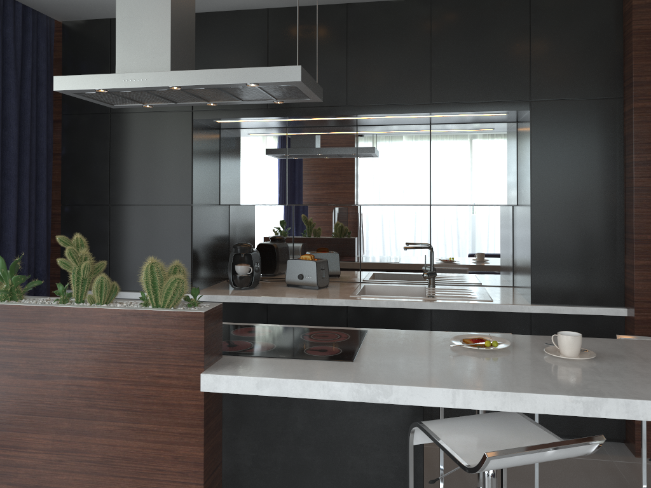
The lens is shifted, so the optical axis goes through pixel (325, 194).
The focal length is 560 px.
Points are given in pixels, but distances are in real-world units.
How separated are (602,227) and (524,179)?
510 mm

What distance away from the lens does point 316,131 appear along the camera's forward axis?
3.92 metres

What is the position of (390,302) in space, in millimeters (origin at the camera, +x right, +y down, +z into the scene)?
(380, 641, 3306)

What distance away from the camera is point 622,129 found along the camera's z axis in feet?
10.2

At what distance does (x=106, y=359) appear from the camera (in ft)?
6.57

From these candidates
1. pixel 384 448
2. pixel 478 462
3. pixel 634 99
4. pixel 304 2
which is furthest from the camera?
pixel 304 2

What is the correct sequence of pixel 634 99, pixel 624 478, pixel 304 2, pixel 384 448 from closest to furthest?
pixel 384 448 → pixel 624 478 → pixel 634 99 → pixel 304 2

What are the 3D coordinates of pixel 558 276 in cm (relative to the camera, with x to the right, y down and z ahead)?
(131, 47, 317)

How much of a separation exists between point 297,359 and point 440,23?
2.17 m

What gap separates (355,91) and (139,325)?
6.44 feet

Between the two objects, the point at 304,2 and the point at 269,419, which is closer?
the point at 269,419

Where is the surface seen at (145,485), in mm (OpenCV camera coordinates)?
(-630, 1024, 1969)

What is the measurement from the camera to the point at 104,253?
3674 millimetres

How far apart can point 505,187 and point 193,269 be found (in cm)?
209

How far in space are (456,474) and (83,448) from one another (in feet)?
5.76

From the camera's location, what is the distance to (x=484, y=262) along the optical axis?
3.89 meters

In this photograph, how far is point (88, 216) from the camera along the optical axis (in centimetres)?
370

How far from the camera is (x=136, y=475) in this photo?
198cm

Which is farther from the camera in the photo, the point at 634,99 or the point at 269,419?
the point at 634,99

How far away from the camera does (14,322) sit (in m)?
2.07

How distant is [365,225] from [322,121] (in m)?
0.86

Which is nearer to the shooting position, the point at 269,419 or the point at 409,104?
the point at 269,419

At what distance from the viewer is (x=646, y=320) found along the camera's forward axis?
2954 mm
